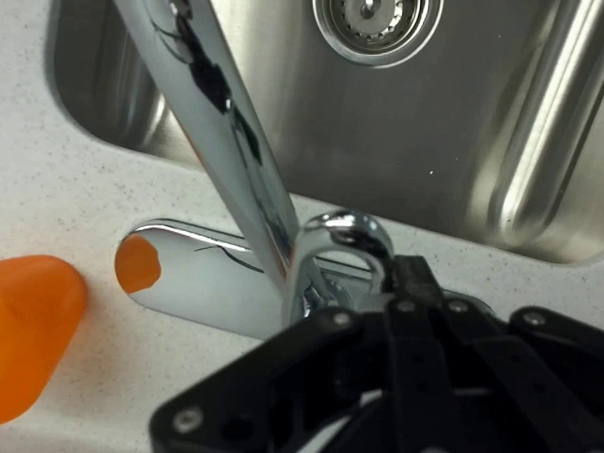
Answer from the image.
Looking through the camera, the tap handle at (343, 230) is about 0.159 m away.
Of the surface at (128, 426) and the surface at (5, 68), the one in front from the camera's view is the surface at (5, 68).
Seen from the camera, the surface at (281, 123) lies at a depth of 0.423 m.
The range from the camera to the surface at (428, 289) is 0.139 m.
